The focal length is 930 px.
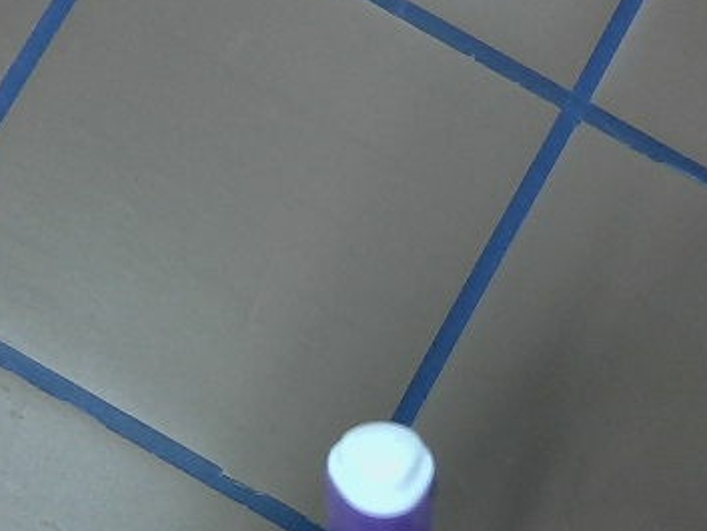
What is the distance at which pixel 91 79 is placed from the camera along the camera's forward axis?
1.449ft

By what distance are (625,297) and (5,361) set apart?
29.5 cm

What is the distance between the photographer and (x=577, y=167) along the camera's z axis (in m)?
0.46

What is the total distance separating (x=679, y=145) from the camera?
1.520 feet

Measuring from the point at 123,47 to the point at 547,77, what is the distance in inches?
8.18

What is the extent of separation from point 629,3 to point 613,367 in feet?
0.59

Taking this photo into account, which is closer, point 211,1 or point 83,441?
point 83,441

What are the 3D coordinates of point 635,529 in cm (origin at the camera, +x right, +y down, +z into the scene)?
(13.1, 12.3, 44.0)

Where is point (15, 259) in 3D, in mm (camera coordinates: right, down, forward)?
(-159, -3, 429)

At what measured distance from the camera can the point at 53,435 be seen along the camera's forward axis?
0.42 meters

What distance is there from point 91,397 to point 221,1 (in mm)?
201

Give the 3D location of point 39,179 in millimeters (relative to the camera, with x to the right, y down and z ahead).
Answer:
(-149, -41, 434)

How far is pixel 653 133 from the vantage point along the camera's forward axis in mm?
463

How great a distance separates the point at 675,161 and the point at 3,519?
0.36 metres

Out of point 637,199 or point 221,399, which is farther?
point 637,199

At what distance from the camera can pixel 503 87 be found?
18.06 inches

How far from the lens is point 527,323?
0.45m

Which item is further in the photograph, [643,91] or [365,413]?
[643,91]

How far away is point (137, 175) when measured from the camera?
1.439 feet

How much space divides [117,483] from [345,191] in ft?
0.57

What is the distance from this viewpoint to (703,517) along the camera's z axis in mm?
444
